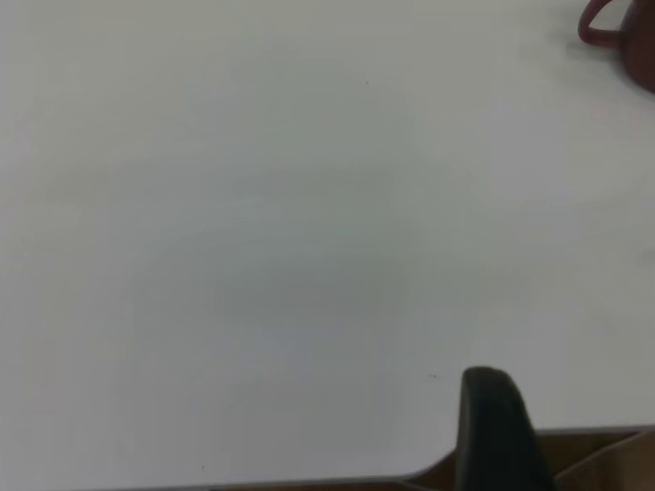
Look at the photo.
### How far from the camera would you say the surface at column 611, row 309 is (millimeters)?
490 millimeters

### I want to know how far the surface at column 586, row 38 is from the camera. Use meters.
0.572 meters

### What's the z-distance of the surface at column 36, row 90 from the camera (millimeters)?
576 millimeters

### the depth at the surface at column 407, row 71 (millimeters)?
579 millimeters

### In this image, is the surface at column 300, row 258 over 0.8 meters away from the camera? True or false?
false

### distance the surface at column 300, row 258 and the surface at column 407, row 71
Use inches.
7.2 inches

